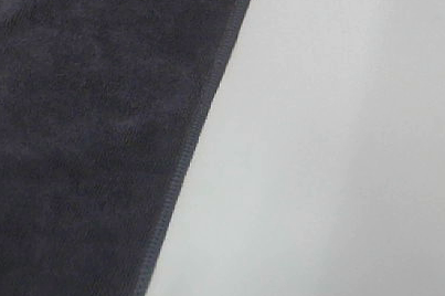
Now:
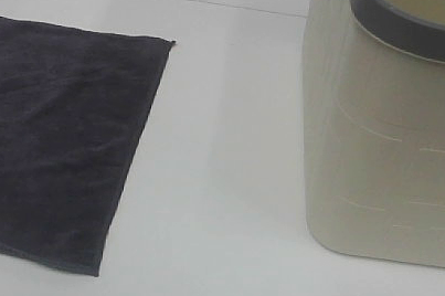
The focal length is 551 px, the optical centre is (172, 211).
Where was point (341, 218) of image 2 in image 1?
out of view
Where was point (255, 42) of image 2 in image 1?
out of view
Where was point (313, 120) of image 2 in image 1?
out of view
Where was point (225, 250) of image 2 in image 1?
out of view
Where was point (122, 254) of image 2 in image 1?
out of view
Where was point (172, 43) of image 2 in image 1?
out of view
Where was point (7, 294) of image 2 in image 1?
out of view
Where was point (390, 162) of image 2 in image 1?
out of view
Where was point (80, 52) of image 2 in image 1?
out of view
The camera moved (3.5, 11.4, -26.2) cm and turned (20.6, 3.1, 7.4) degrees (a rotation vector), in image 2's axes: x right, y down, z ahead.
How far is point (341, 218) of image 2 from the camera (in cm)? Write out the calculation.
Same point in image 1: out of view, so can't triangulate
Depth by eye ≈ 41.2 cm
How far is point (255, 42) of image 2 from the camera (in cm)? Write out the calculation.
Same point in image 1: out of view, so can't triangulate
Depth by eye ≈ 64.3 cm
